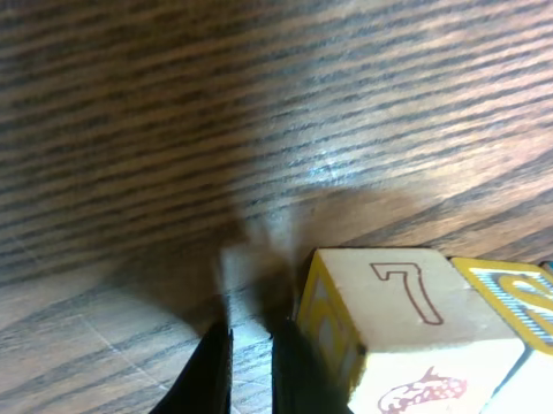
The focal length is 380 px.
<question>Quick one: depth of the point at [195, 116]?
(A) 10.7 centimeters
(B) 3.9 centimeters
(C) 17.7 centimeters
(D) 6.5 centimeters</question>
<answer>(D)</answer>
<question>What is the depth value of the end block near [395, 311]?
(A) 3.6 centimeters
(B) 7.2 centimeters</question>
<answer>(B)</answer>
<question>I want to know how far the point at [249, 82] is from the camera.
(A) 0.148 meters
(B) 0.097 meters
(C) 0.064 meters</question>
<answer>(C)</answer>
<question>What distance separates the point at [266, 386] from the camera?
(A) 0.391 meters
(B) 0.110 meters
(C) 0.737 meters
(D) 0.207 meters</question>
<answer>(B)</answer>
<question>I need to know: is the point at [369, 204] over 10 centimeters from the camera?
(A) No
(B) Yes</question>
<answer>(A)</answer>
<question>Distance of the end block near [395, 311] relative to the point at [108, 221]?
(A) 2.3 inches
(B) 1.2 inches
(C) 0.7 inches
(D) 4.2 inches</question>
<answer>(A)</answer>
